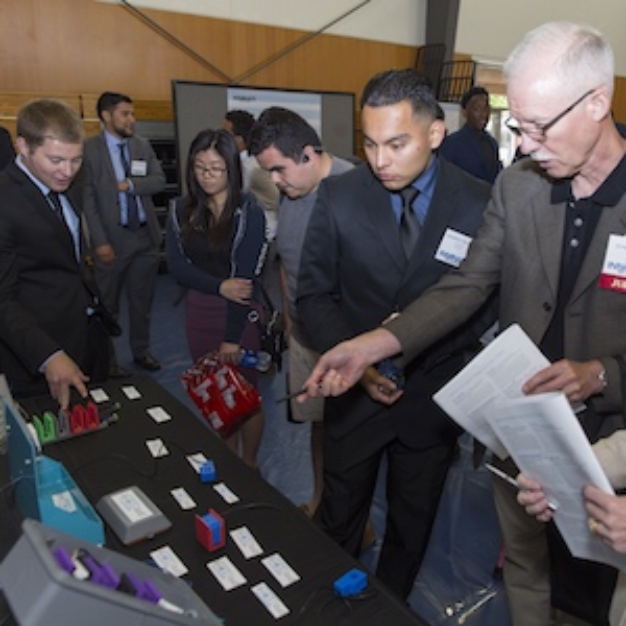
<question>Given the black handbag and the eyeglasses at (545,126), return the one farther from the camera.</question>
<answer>black handbag</answer>
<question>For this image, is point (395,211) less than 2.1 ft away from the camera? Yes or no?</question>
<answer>no</answer>
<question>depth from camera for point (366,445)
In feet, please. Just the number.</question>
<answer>4.9</answer>
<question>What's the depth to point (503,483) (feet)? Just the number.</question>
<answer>4.8</answer>
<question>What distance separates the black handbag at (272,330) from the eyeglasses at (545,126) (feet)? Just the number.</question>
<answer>3.9</answer>
